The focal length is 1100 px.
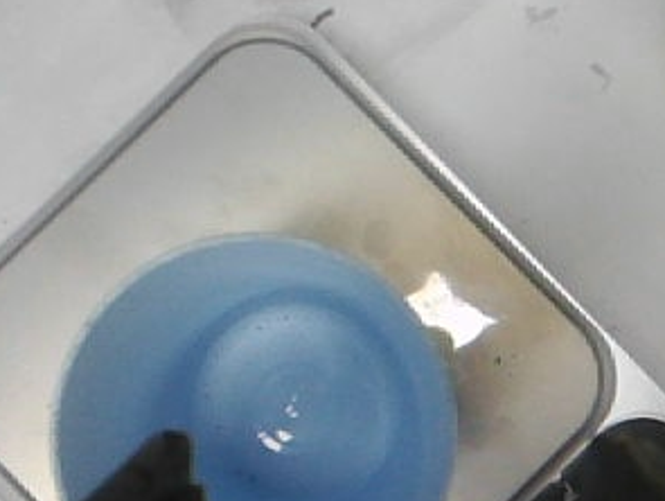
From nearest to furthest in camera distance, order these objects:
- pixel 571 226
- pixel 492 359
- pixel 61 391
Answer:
pixel 61 391
pixel 492 359
pixel 571 226

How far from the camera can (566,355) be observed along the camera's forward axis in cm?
28.2

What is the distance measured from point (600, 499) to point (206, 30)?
0.804 feet

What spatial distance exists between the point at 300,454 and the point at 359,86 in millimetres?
108

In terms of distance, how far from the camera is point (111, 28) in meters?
0.334

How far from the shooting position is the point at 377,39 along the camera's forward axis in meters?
0.328

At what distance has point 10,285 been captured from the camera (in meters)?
0.291

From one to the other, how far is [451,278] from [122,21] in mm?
129

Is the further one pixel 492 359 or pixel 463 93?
pixel 463 93

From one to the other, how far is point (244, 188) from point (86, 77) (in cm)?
7.4

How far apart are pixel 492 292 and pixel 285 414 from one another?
0.081 meters

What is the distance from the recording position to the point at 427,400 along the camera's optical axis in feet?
0.679

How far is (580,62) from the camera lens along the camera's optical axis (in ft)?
1.063

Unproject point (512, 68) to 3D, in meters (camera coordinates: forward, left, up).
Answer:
(0.325, -0.053, 0.054)

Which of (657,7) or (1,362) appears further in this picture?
(657,7)

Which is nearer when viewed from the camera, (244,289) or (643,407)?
(244,289)

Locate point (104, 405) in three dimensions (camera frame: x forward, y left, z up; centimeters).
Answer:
(21.1, 4.3, -2.9)

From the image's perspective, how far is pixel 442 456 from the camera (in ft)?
0.671

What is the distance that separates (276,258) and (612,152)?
14.7cm

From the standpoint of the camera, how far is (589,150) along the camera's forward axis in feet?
1.052

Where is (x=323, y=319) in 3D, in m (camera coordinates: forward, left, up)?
(0.218, 0.002, -0.014)

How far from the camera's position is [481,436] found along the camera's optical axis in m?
0.282

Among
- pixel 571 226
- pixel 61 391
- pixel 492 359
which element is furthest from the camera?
pixel 571 226
